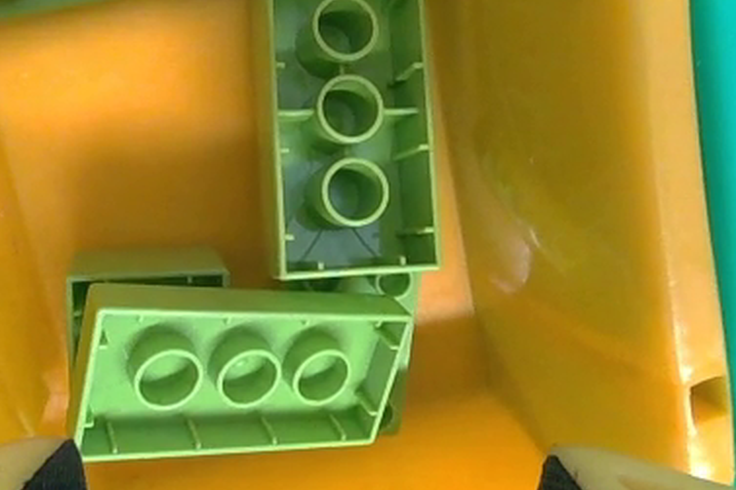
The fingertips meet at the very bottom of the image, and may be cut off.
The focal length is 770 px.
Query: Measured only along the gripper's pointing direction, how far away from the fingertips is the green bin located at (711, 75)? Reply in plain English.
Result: Looking down the gripper's axis, the fingertips are behind the green bin located at (711, 75) by 36 mm.
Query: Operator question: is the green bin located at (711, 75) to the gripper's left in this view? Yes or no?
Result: No.
